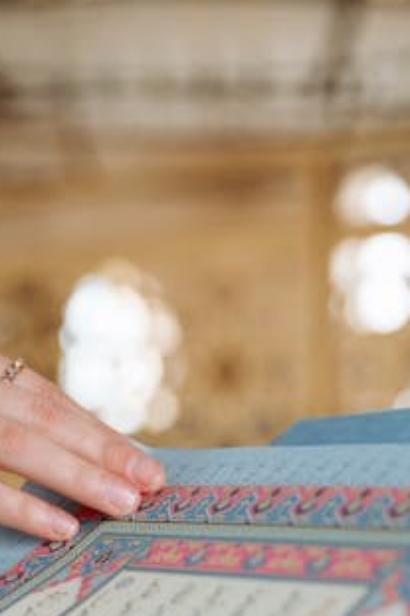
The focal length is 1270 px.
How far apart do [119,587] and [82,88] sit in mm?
4627

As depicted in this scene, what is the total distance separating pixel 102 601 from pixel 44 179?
18.5 ft

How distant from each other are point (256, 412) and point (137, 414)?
574 millimetres

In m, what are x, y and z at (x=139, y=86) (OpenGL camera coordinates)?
(-0.26, 0.85, -5.09)

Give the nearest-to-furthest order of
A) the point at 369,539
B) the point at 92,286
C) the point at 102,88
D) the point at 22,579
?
the point at 369,539 → the point at 22,579 → the point at 102,88 → the point at 92,286

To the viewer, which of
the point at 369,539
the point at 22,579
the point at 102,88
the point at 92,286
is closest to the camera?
the point at 369,539

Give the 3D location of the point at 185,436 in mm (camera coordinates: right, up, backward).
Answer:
(-88, -580, -5730)

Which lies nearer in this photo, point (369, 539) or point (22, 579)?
point (369, 539)

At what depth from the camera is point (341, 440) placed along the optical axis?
1.89ft

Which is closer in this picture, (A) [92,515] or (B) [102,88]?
(A) [92,515]

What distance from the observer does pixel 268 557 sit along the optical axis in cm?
49

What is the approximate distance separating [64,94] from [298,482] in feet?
15.1

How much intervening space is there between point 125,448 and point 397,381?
194 inches

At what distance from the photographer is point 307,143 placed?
574 cm

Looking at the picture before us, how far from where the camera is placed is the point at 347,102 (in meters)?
5.24

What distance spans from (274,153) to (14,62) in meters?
1.48

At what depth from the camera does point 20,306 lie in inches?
238

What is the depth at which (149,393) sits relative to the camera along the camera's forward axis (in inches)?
228

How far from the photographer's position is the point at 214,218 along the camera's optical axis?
19.3 feet

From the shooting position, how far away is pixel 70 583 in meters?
0.53

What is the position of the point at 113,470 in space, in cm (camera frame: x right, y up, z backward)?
(-4, -7, -56)

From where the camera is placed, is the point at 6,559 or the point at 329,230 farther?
the point at 329,230

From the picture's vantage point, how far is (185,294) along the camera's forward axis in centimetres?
578
